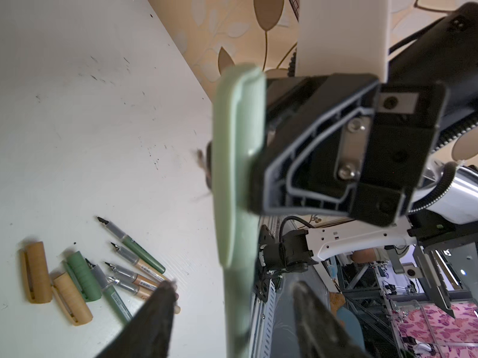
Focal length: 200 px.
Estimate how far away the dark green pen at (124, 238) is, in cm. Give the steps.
Physical span ≈ 11.8 cm
Edges: (100, 217), (163, 272)
Apparent span = √((163 − 100)² + (272 − 217)²) = 84 px
Depth = focal length × physical span ÷ apparent span = 200 × 11.8 ÷ 84 = 28.1 cm
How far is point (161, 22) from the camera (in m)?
0.55
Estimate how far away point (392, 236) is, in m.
0.38
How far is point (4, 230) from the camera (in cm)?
19.9
